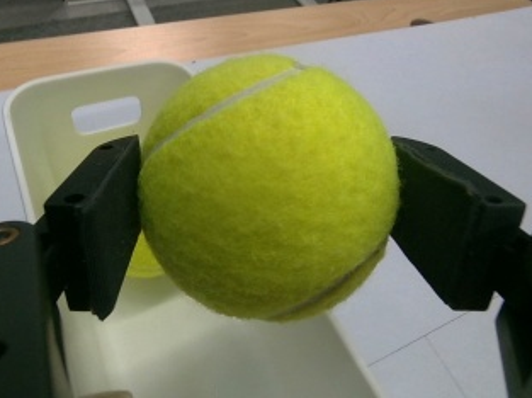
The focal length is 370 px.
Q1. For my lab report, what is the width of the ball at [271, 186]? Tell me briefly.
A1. I'd say 6.7 cm.

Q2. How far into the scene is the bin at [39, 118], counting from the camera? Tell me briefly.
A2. Around 20.3 cm.

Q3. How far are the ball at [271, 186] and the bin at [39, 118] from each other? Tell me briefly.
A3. Looks like 17.5 cm.

